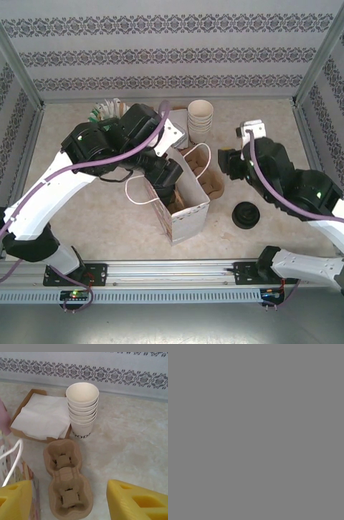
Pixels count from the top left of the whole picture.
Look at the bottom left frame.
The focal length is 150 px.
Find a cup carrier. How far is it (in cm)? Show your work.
Pixel: (66, 480)
Edge pixels: (51, 481), (85, 477)
Span in the image = sqrt((85 - 51)^2 + (481 - 477)^2) = 34 px
True span ≈ 9.1 cm
Distance = focal length * true span / span in the image = 150 * 9.1 / 34 = 40.1 cm
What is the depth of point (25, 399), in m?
0.601
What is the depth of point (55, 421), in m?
0.525
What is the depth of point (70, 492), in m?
0.404
